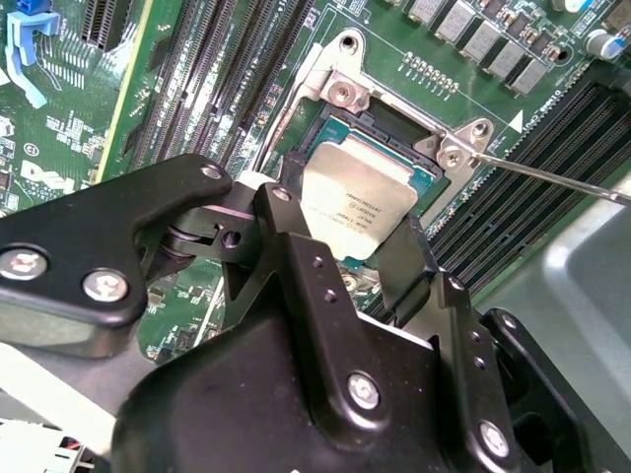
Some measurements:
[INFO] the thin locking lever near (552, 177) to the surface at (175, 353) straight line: 7.7in.
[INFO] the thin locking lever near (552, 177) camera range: 4.4in.
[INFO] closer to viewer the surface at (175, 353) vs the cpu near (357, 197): The cpu near (357, 197).
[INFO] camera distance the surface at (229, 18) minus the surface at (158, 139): -0.8in.
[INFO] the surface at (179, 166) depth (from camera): 4.0in.
